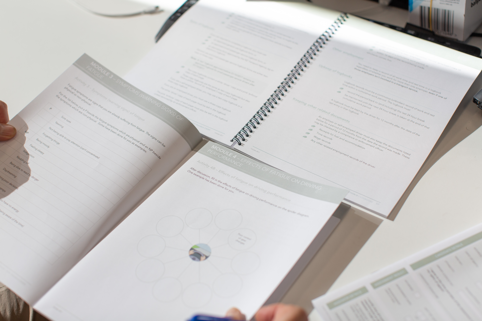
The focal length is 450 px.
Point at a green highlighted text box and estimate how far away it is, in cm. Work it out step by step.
Position in the image: (347, 298)
Edge pixels: (328, 306), (366, 289)
Span in pixels = sqrt((366 - 328)^2 + (306 - 289)^2) = 42 px
Real span ≈ 4.3 cm
Distance = focal length * real span / span in pixels = 450 * 4.3 / 42 = 46.1 cm
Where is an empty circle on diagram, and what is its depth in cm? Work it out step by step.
Position in the image: (196, 295)
Edge pixels: (182, 300), (210, 290)
Span in pixels = sqrt((210 - 182)^2 + (300 - 290)^2) = 30 px
Real span ≈ 3.0 cm
Distance = focal length * real span / span in pixels = 450 * 3.0 / 30 = 45.0 cm
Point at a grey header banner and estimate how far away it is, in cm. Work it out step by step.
Position in the image: (273, 174)
Edge pixels: (201, 148), (341, 199)
Span in pixels = sqrt((341 - 201)^2 + (199 - 148)^2) = 149 px
Real span ≈ 17.8 cm
Distance = focal length * real span / span in pixels = 450 * 17.8 / 149 = 53.8 cm
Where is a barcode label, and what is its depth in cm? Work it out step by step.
Position in the image: (437, 19)
Edge pixels: (420, 13), (453, 25)
Span in pixels = sqrt((453 - 420)^2 + (25 - 13)^2) = 35 px
Real span ≈ 5.4 cm
Distance = focal length * real span / span in pixels = 450 * 5.4 / 35 = 69.4 cm
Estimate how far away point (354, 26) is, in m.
0.727
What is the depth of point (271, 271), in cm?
46.1
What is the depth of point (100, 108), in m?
0.582
